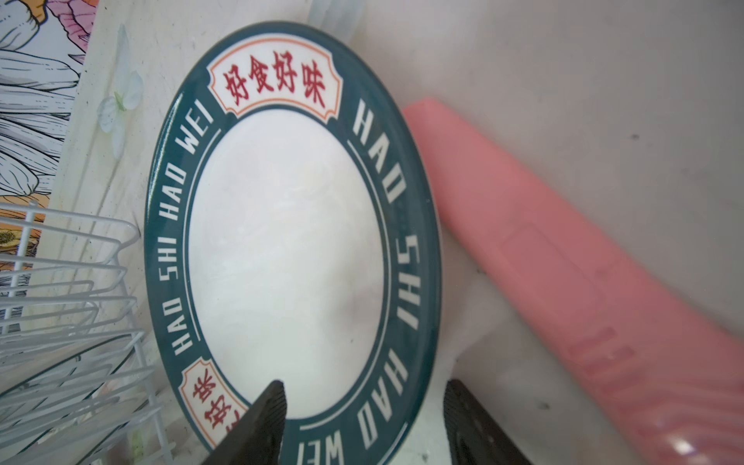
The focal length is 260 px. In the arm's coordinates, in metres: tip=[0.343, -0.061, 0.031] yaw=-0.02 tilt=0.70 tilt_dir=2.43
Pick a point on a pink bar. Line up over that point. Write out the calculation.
Pink bar: pixel (657, 364)
Where the gripper would land: (367, 390)
Offset right in the image ≈ 0.076 m
Offset up in the image ≈ 0.028 m
Image right, in the arm's axes = (cos(yaw), sin(yaw)) = (cos(-0.02), sin(-0.02)) = (1.000, -0.020)
Image up, in the arm's axes = (-sin(yaw), cos(yaw)) = (0.020, 1.000)
Move = offset right * image right + offset up * image up = 0.076 * (1.000, -0.020) + 0.028 * (0.020, 1.000) = (0.077, 0.026) m
Goal = tip + move = (0.343, -0.061) + (0.077, 0.026) = (0.420, -0.035) m
Length of the move = sqrt(0.077^2 + 0.026^2) = 0.081 m
Lined up before moving (within 0.02 m)? 0.081 >= 0.02, so no
